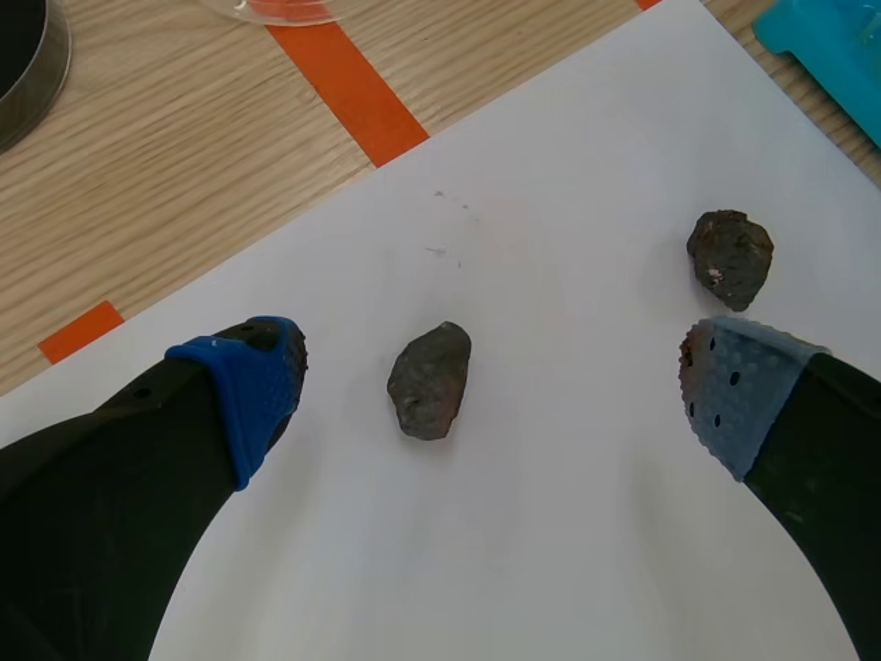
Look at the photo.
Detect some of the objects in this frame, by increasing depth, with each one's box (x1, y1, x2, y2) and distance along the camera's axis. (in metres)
1. dark grey rock: [387, 321, 471, 441]; 0.129 m
2. orange tape strip: [39, 302, 124, 364]; 0.140 m
3. white paper sheet: [0, 0, 881, 661]; 0.143 m
4. dark grey rock: [687, 211, 774, 311]; 0.150 m
5. orange tape strip: [268, 23, 428, 167]; 0.167 m

